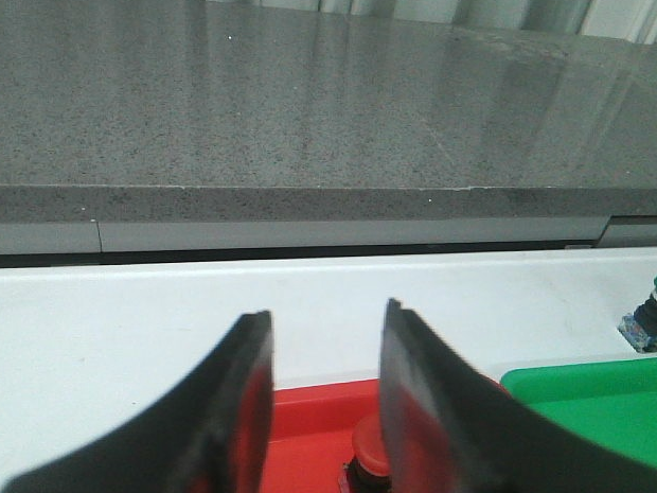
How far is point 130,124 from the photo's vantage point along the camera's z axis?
0.554 meters

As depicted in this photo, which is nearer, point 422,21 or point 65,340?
point 65,340

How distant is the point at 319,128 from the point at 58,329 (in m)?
0.342

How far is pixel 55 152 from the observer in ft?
1.621

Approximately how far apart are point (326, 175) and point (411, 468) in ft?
1.473

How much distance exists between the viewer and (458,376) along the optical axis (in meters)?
0.088

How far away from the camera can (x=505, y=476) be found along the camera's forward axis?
6.2 centimetres

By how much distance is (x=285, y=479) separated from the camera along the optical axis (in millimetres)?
381

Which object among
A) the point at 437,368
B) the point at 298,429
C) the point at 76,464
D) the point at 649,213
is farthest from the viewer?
the point at 649,213

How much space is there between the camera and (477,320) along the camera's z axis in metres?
0.536

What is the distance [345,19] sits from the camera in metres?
0.967

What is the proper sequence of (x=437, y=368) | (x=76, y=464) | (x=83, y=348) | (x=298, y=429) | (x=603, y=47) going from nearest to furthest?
1. (x=76, y=464)
2. (x=437, y=368)
3. (x=298, y=429)
4. (x=83, y=348)
5. (x=603, y=47)

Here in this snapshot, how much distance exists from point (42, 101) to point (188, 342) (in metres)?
0.324

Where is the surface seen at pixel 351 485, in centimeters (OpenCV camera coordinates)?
(1.5, 15.6, 35.1)

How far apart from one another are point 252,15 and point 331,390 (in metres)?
0.741

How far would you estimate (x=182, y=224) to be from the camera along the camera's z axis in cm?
51.8

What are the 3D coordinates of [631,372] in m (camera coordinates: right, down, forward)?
(0.272, 0.113, 0.478)

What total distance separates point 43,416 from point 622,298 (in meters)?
0.582

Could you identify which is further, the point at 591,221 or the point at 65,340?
the point at 591,221

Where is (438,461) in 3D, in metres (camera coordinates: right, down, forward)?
(0.017, 0.032, 0.081)

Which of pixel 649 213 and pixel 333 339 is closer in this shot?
pixel 333 339

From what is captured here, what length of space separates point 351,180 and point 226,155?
0.132 m

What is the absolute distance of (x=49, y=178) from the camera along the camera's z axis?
46.1 centimetres
